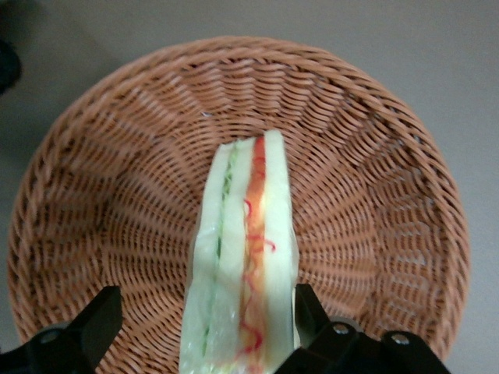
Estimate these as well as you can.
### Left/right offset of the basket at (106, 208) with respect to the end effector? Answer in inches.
3.9 in left

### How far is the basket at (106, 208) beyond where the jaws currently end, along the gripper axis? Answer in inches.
approximately 2.9 in

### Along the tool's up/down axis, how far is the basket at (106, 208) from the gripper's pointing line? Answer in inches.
1.1 in up

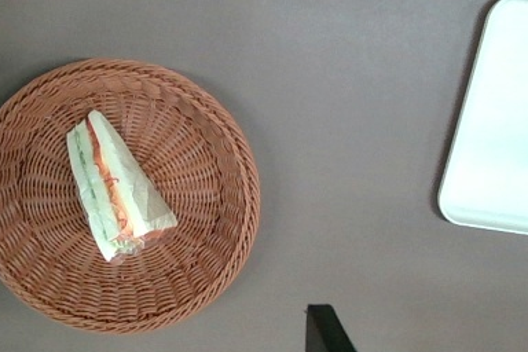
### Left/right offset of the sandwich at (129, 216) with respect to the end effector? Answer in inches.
3.0 in left

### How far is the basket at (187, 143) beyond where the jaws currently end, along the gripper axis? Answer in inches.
approximately 16.2 in

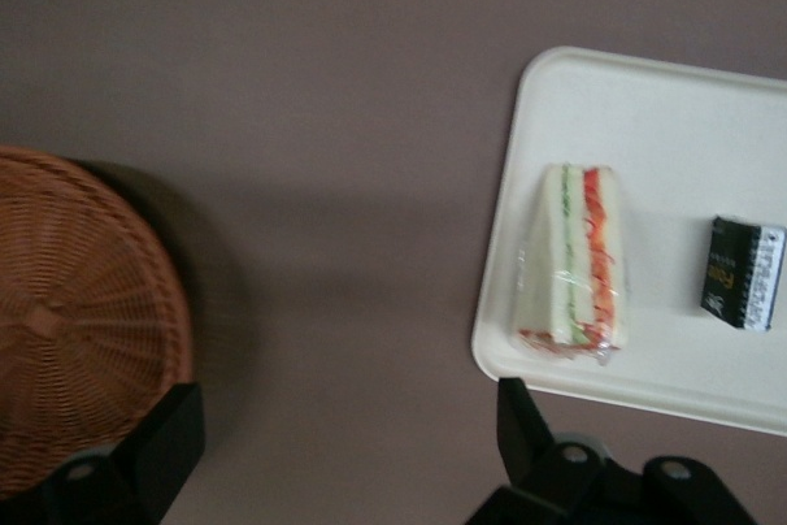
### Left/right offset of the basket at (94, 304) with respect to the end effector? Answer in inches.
10.2 in left

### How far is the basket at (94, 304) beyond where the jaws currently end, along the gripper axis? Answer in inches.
approximately 9.8 in

